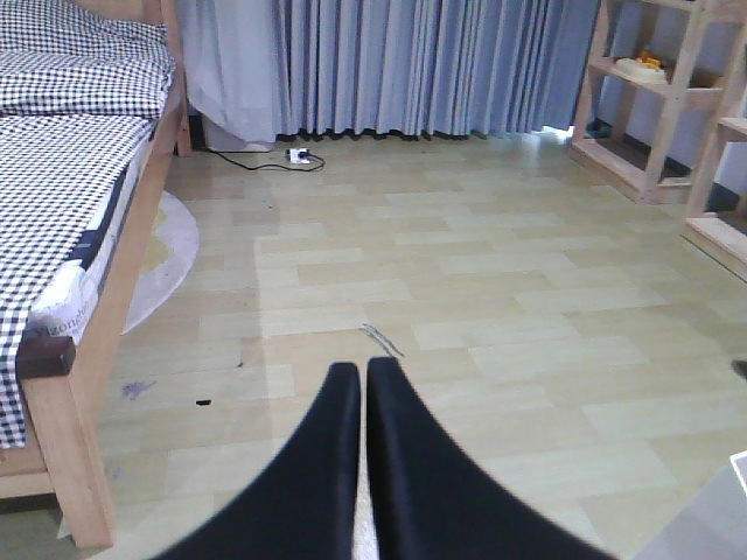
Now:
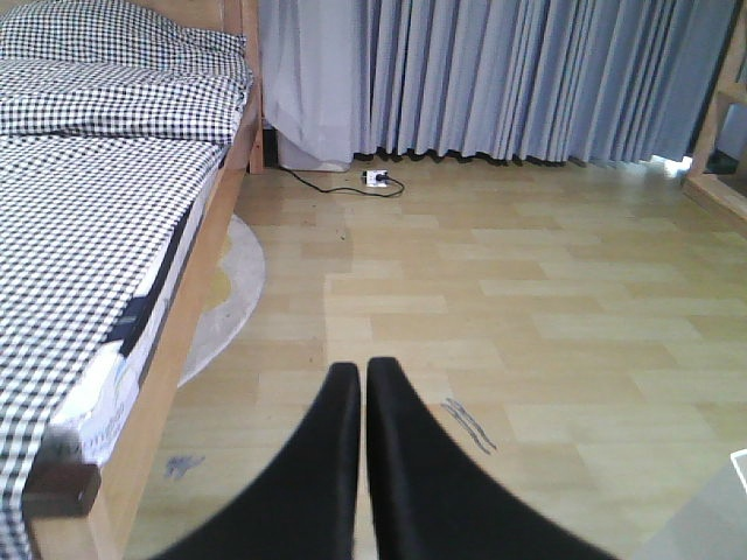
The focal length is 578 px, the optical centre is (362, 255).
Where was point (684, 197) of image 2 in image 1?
[568, 159]
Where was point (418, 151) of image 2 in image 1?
[336, 130]
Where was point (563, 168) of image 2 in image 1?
[466, 141]
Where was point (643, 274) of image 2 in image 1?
[530, 221]
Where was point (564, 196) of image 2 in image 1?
[465, 164]
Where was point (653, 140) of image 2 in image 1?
[542, 113]
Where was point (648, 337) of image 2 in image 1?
[530, 268]
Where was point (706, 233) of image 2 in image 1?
[585, 188]
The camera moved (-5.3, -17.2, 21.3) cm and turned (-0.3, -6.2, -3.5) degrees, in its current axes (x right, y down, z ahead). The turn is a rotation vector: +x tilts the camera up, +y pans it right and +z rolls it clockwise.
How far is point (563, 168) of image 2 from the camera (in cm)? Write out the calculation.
In image 1: (466, 141)
Lens distortion: small
Corrected for the turn = (466, 141) rotated by (0.3, 6.2, 3.5) degrees = (539, 143)
Parallax in y = 143 − 168 = -25 px
Pixels from centre = 143 − 255 = -112 px
Depth = (focal length × move down − pixels from centre × move ahead) ÷ parallax = (578 × (-17.2) − (-112) × 21.3) ÷ (-25) = (-9941.6 − (-2385.6)) ÷ (-25) = -7556 ÷ (-25) = 302.2 cm
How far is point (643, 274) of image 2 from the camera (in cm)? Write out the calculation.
In image 1: (530, 221)
Lens distortion: small
Corrected for the turn = (530, 221) rotated by (0.3, 6.2, 3.5) degrees = (602, 229)
Parallax in y = 229 − 274 = -45 px
Pixels from centre = 229 − 255 = -26 px
Depth = (focal length × move down − pixels from centre × move ahead) ÷ parallax = (578 × (-17.2) − (-26) × 21.3) ÷ (-45) = (-9941.6 − (-553.8)) ÷ (-45) = -9387.8 ÷ (-45) = 208.6 cm
